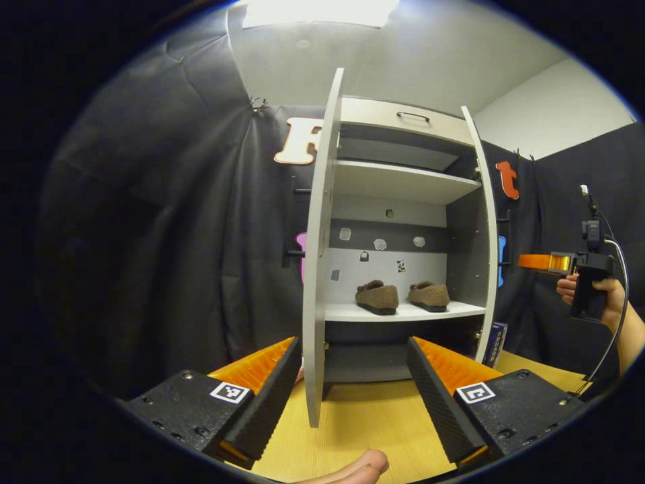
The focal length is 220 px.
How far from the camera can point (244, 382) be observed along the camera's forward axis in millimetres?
83

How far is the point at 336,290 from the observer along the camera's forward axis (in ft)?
2.55

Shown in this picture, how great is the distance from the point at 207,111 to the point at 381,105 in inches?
24.25

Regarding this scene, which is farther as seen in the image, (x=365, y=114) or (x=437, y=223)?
(x=437, y=223)

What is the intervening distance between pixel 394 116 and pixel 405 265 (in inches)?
24.22

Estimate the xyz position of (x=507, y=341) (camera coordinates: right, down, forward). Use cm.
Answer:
(106.8, 68.1, 78.0)

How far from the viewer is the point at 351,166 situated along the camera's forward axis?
578 millimetres

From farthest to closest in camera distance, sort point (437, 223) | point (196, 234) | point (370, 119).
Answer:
point (437, 223) → point (196, 234) → point (370, 119)

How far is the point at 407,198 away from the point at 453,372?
795 millimetres

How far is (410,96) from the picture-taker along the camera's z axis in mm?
1529

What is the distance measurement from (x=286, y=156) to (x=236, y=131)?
0.28 m

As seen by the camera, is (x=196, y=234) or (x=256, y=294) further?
(x=256, y=294)

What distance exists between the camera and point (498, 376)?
0.06 meters

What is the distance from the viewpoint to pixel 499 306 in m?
0.81

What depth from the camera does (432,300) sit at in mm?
504

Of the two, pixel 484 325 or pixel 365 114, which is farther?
pixel 365 114

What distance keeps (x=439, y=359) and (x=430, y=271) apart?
76.0cm

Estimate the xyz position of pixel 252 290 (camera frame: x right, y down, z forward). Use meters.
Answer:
(-0.288, 0.216, 0.818)

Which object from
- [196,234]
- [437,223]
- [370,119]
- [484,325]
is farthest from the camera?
[437,223]

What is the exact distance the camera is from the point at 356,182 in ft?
2.26

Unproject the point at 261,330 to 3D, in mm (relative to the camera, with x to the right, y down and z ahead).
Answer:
(-266, 411, 804)

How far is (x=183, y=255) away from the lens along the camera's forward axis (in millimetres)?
596

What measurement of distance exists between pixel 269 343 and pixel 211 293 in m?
0.34
